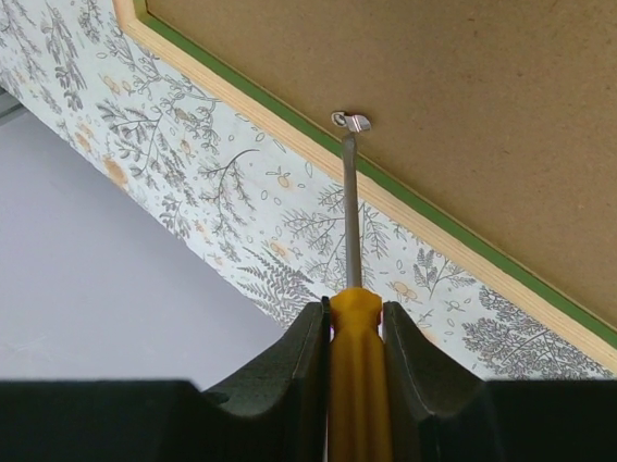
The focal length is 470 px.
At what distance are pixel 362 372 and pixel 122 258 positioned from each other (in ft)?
1.464

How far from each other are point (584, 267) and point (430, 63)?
102mm

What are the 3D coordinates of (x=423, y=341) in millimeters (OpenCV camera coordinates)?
(26, 25, 100)

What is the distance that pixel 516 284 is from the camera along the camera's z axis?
19.5 centimetres

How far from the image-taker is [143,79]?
0.315m

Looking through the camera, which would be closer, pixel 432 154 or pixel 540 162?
pixel 540 162

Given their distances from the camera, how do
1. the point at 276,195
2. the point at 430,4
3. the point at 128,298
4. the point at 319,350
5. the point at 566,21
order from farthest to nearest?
the point at 128,298, the point at 276,195, the point at 430,4, the point at 566,21, the point at 319,350

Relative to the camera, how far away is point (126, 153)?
0.408 metres

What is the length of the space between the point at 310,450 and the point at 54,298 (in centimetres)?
46.7

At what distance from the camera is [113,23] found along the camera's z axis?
294mm

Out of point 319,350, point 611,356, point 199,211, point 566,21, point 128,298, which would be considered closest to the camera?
point 319,350

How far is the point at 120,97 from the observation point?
0.350 meters

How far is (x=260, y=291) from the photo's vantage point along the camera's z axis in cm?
43.1

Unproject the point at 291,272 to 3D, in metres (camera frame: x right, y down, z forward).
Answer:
(-0.012, 0.032, 0.369)

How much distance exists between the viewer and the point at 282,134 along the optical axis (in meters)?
0.229

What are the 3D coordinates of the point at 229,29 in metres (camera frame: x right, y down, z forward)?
(-0.035, -0.090, 0.218)

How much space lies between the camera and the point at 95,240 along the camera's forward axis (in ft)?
1.661

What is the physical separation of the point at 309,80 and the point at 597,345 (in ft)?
0.559

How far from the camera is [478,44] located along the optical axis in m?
0.147

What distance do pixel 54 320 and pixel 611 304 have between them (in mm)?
463

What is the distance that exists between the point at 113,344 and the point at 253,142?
288 mm

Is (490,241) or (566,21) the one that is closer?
(566,21)

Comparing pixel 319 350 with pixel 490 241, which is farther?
pixel 490 241
